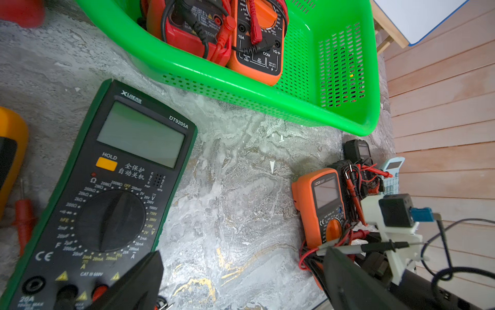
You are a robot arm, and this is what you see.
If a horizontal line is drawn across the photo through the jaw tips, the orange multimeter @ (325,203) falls above it.
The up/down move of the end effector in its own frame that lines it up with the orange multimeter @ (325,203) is 90 millimetres down.
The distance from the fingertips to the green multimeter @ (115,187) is 112 millimetres.
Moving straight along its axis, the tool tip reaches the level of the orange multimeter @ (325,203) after 146 millimetres.
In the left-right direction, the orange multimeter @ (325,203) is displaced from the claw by 127 millimetres right.
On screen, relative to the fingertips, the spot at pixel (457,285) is lower.
